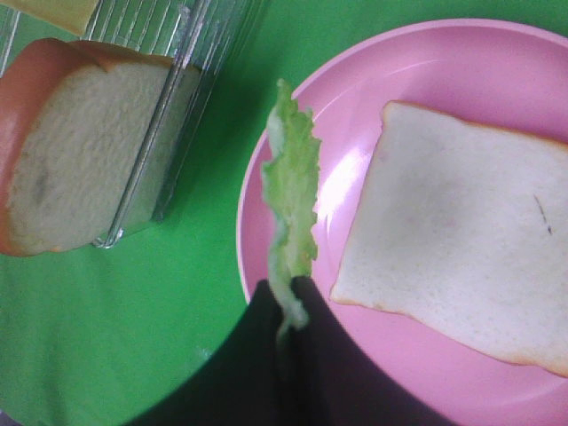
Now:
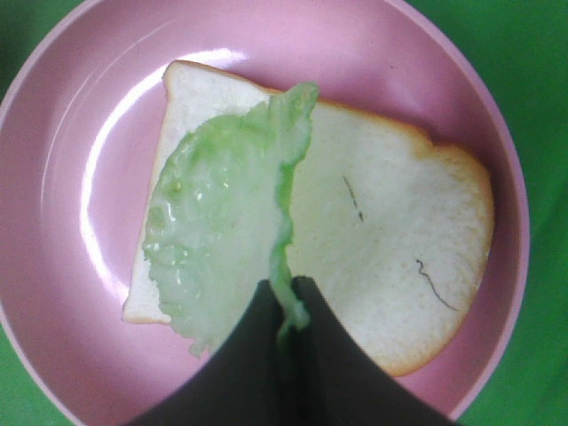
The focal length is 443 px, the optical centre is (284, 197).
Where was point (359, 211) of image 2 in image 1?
[549, 226]
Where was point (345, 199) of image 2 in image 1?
[535, 214]
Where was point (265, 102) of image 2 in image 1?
[466, 133]
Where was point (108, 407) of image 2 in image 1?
hidden
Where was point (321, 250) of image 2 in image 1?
[510, 257]
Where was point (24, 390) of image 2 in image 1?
hidden
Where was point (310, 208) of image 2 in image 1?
[501, 220]
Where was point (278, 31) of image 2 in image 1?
[476, 77]
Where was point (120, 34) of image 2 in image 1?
[349, 81]
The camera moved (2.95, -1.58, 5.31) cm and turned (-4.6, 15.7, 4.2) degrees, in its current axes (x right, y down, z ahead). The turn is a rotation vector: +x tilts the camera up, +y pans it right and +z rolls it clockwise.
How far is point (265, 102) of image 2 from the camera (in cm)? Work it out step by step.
Same point in image 1: (466, 133)
Lens distortion: small
Corrected for the turn = (466, 133) rotated by (4.6, -15.7, -4.2) degrees = (331, 93)
Parallax in x = 331 - 265 = 66 px
Pixels from centre = 331 - 284 = 47 px
Depth = (focal length * move right - pixels from centre * move ahead) / parallax = (443 * 2.95 - 47 * 5.31) / 66 = (1306.85 - 249.57) / 66 = 1057.28 / 66 = 16.0 cm
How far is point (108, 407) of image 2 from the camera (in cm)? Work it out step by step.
Same point in image 1: hidden, so can't triangulate
Estimated depth: about 19.8 cm
